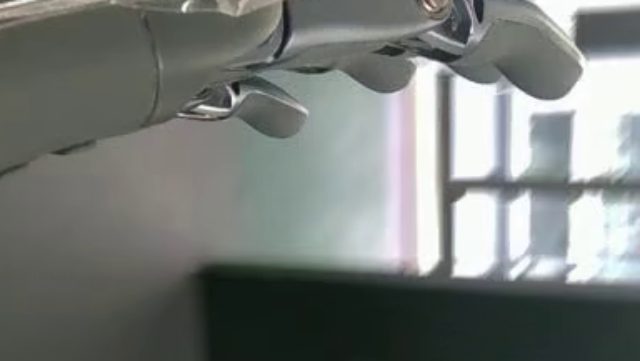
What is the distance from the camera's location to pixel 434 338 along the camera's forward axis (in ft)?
0.962

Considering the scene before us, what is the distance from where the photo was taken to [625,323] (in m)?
0.256

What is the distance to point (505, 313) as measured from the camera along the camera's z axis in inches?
10.99

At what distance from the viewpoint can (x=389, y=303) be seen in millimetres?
303

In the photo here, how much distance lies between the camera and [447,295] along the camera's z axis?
29.1cm

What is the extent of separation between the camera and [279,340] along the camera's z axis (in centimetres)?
32.9

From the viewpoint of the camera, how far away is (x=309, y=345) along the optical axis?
322mm
